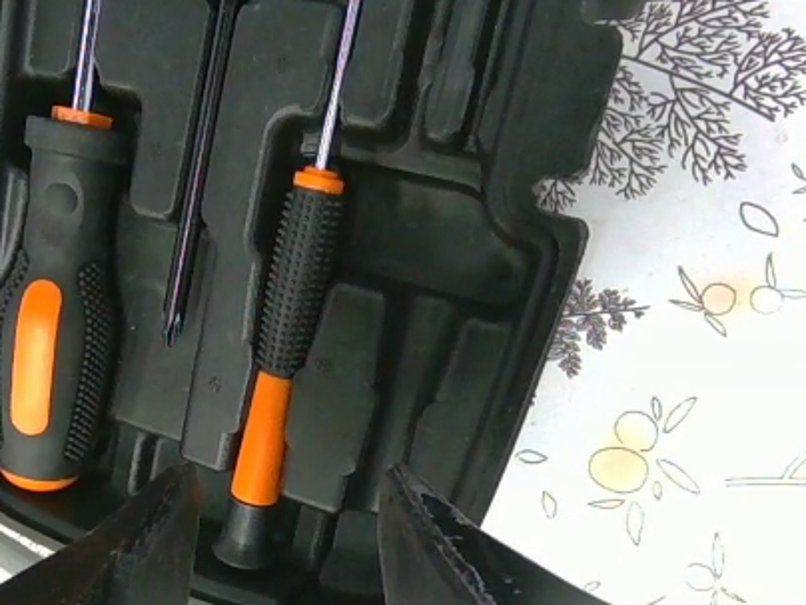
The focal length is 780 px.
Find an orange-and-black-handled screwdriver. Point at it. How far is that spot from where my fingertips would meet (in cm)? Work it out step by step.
Where the fingertips would meet: pixel (287, 484), depth ≈ 14.9 cm
Orange-and-black-handled screwdriver: pixel (304, 262), depth ≈ 16.7 cm
Forward = object depth - fingertip depth = 16.7 - 14.9 = 1.8 cm
Right of the fingertips ≈ 0.4 cm
Down from the fingertips ≈ -4.5 cm
Straight-line distance = √(forward² + right² + down²) = √(1.8² + 0.4² + (-4.5)²) = 4.9 cm
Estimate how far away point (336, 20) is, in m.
0.158
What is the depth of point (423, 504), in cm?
11.9
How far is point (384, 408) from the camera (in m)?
0.170
